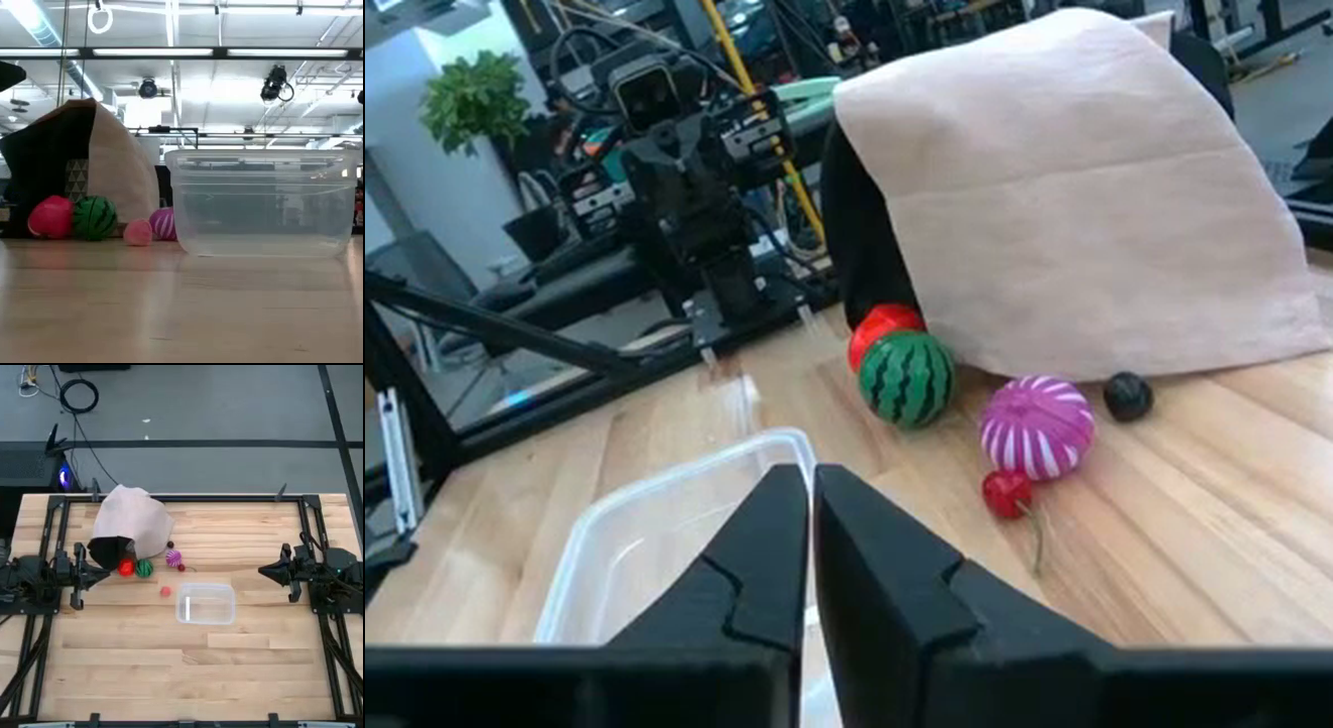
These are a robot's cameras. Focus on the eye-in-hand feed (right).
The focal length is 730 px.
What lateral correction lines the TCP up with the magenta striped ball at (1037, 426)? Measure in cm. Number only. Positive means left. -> -13.1
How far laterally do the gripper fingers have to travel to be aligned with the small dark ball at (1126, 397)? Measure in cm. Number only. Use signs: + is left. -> -19.0
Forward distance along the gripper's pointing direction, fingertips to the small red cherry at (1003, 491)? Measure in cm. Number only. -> 22.0
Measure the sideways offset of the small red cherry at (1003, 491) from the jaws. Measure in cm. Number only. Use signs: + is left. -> -11.3
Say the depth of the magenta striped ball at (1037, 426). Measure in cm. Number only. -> 36.3
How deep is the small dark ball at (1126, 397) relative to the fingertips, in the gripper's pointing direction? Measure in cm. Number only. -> 26.4
